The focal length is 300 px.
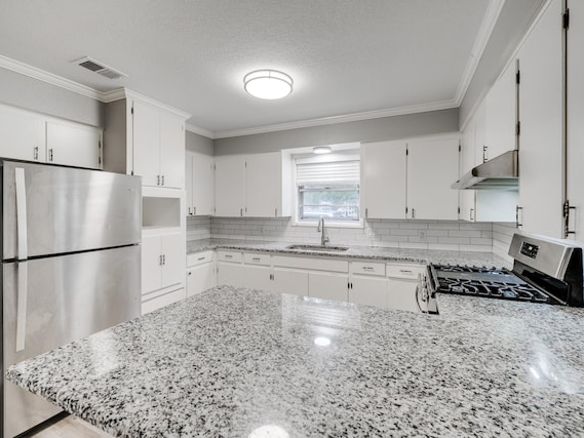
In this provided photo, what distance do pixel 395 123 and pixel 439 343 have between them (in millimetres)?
2838

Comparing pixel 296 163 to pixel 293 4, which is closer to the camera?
pixel 293 4

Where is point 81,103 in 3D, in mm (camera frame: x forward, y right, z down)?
(2684, -1898, -1046)

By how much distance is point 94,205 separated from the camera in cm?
221

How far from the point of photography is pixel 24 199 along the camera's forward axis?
1.79 metres

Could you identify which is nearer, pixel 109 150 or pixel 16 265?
pixel 16 265

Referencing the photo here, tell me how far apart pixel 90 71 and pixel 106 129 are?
63cm

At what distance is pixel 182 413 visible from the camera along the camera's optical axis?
2.06ft

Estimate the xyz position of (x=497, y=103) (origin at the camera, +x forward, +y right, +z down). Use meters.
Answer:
(1.69, 1.18, -0.67)

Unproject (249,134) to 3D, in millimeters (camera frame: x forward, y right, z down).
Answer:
(4112, -583, -1168)

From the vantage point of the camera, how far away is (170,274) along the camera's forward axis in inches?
123

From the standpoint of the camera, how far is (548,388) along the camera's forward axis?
730 millimetres

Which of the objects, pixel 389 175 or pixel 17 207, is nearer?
pixel 17 207

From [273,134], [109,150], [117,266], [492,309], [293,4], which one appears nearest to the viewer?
[492,309]

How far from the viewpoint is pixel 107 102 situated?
2861 mm

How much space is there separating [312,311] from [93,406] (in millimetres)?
804

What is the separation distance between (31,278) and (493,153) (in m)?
2.95

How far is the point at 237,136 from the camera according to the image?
4.20 metres

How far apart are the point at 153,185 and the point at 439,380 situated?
9.72 ft

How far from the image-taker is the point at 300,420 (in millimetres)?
603

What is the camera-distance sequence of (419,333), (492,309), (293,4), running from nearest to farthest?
(419,333), (492,309), (293,4)

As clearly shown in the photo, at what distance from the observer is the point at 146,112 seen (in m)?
2.93

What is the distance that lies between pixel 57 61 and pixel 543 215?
10.3ft
